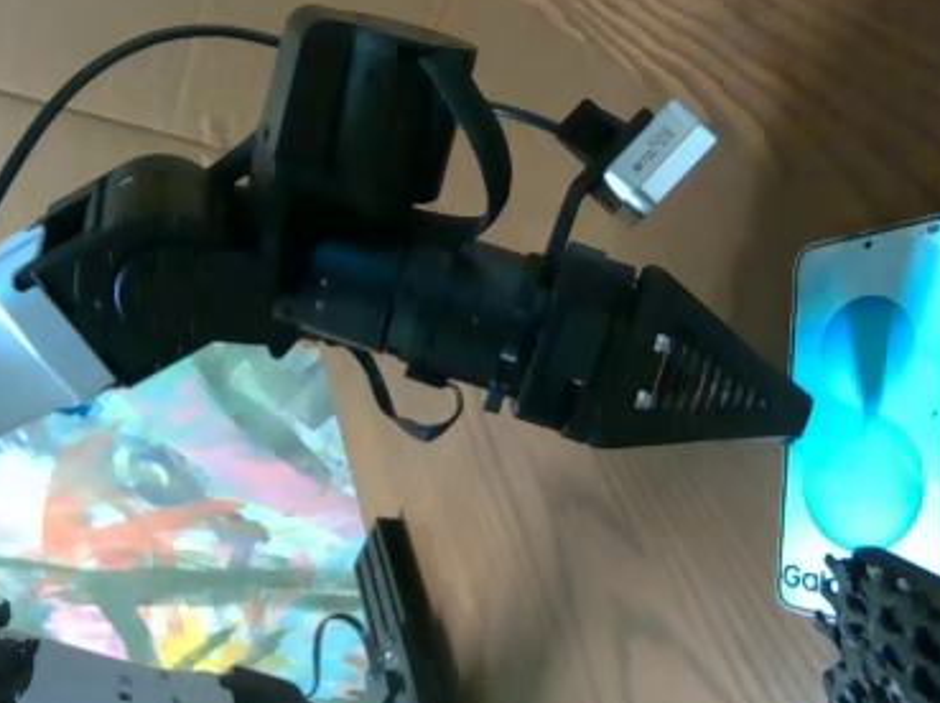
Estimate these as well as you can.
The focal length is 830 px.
<question>Give the along-axis distance from the fingertip plane to the phone.
[A] 0.210 m
[B] 0.394 m
[C] 0.112 m</question>
<answer>A</answer>
<question>how far sideways is the phone from the tool tip
[A] 0.178 m to the left
[B] 0.178 m to the right</question>
<answer>B</answer>
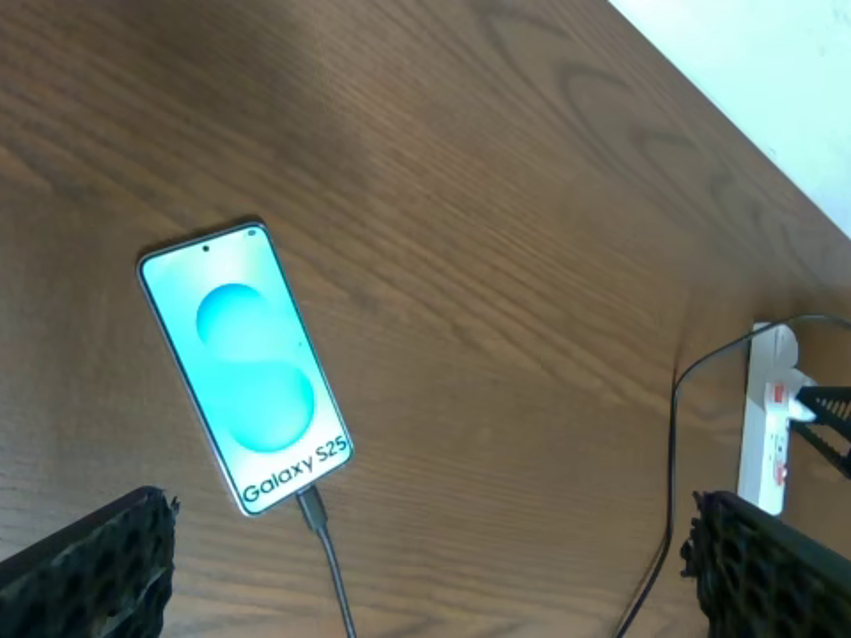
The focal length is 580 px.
<question>Give the along-axis distance from the fingertip plane to the phone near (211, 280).
[A] 0.046 m
[B] 0.202 m
[C] 0.022 m
[D] 0.096 m</question>
<answer>B</answer>
<question>how far sideways is the phone from the tool tip
[A] 0.113 m to the left
[B] 0.113 m to the right</question>
<answer>A</answer>
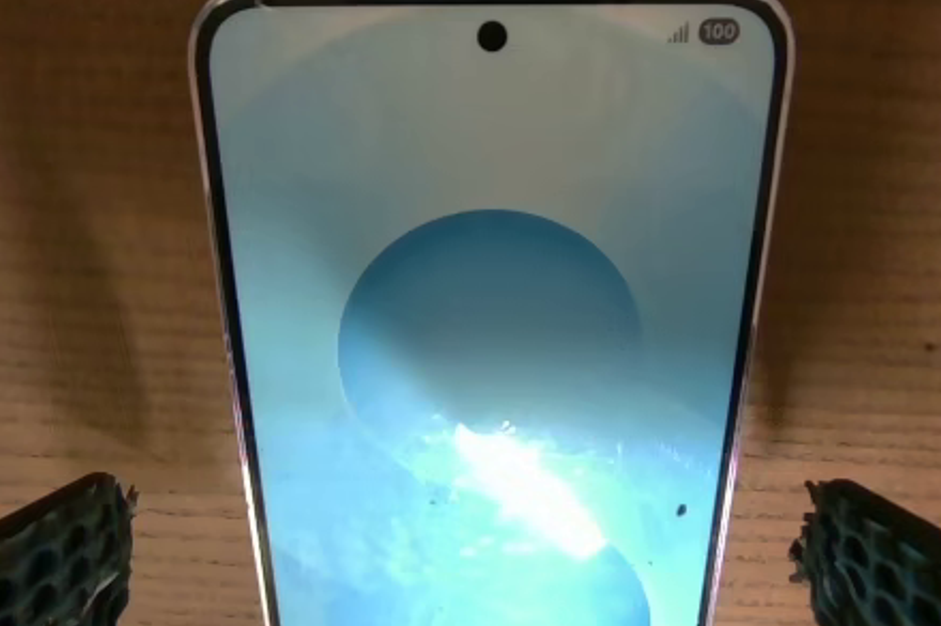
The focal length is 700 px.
<question>Give the along-axis distance from the fingertip plane to the phone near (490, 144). (Unit: m)</question>
<answer>0.011 m.</answer>
<question>how far sideways is the phone from the tool tip
(Unit: m)</question>
<answer>0.004 m to the right.</answer>
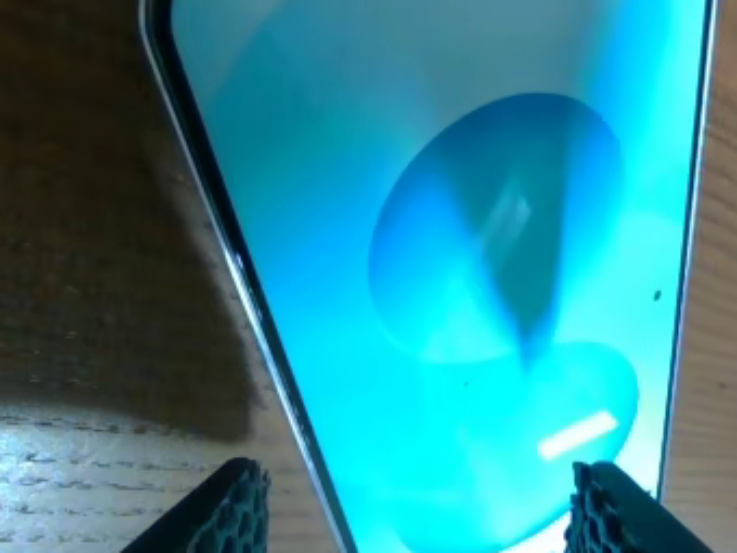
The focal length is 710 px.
<question>Give the along-axis distance from the fingertip plane to the phone. (Unit: m)</question>
<answer>0.007 m.</answer>
<question>how far sideways is the phone from the tool tip
(Unit: m)</question>
<answer>0.002 m to the right.</answer>
